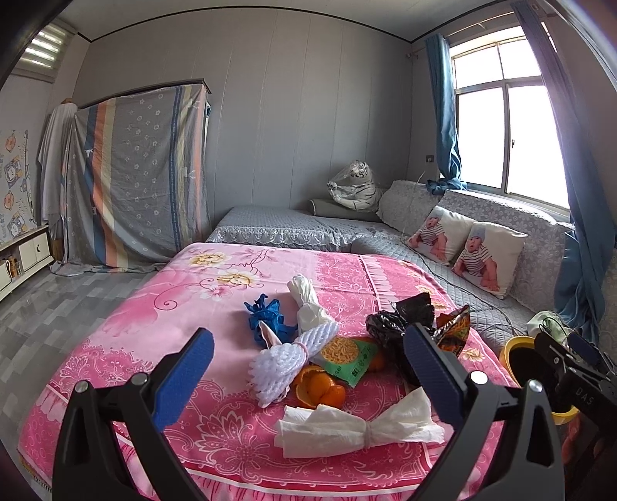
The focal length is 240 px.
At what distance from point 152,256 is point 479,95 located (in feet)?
11.189

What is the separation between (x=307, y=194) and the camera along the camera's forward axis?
2439 mm

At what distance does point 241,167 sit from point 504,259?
7.625ft

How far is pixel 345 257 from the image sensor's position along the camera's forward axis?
0.687m

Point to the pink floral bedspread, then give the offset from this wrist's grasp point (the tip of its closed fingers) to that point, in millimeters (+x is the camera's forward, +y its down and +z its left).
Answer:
(162, 308), offset (238, 51, 267)

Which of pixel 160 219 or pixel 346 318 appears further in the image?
pixel 160 219

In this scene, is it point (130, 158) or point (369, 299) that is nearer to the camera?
point (369, 299)

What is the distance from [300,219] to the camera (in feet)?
6.493

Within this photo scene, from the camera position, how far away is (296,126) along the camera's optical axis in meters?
2.157

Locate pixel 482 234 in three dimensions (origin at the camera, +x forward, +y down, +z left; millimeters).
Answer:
(1049, -156, -964)

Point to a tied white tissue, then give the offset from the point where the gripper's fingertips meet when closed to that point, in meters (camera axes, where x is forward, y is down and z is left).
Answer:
(355, 426), offset (0.044, 0.114, -0.042)

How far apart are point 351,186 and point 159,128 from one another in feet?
6.129

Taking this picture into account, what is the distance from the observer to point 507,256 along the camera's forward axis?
2.882ft

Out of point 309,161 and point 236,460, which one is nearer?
point 236,460

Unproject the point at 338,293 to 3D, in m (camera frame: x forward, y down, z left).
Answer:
(0.496, 0.067, -0.062)

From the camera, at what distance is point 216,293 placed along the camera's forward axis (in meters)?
0.444

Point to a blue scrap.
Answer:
(266, 316)

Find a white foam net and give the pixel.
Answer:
[287,360]

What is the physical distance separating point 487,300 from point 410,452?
95.7cm

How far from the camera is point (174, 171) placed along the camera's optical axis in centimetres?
160.3

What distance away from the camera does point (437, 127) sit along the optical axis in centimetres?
166.8
